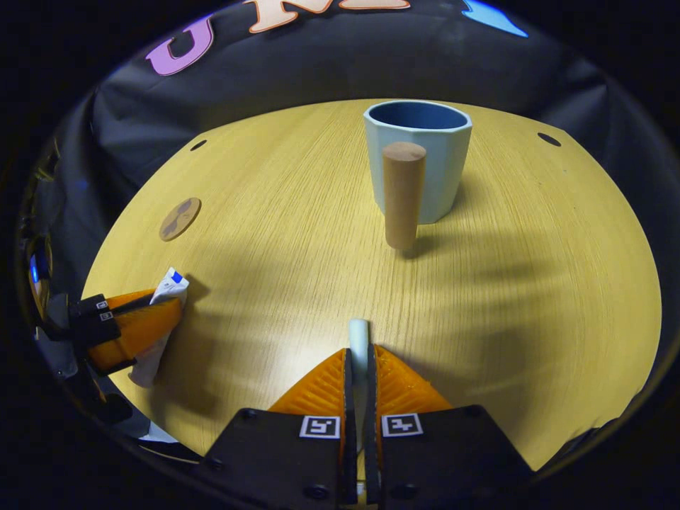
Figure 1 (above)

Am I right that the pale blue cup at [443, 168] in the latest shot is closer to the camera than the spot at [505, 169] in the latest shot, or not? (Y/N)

Y

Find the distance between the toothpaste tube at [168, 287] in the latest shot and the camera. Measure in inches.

6.7 inches

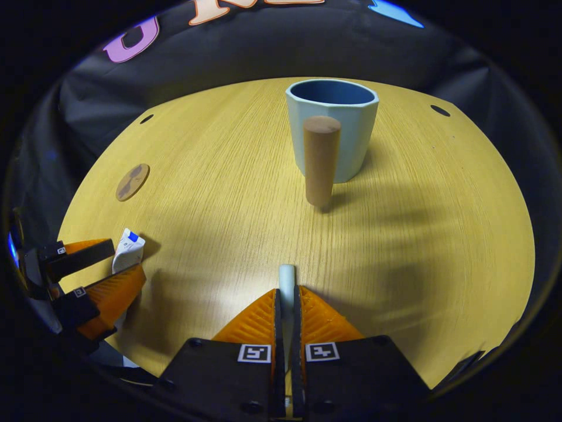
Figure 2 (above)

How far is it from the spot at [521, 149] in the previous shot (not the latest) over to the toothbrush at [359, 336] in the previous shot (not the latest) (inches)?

14.9 inches

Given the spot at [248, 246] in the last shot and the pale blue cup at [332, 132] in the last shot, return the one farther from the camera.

the spot at [248, 246] in the last shot

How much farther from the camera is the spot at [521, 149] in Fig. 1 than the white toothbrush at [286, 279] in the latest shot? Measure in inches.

3.5 inches

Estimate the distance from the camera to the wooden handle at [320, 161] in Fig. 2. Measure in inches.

4.5 inches

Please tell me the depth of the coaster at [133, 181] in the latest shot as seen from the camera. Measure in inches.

9.9 inches

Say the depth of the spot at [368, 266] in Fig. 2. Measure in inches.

5.7 inches

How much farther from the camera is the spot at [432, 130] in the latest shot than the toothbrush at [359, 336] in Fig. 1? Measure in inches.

3.2 inches

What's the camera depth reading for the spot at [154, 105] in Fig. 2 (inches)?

19.2 inches

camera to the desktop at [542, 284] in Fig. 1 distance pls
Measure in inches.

5.2 inches

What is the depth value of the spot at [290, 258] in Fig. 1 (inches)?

7.9 inches

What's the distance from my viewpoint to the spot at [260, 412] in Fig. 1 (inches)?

2.4 inches

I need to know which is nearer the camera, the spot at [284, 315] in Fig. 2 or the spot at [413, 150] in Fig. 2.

the spot at [284, 315] in Fig. 2

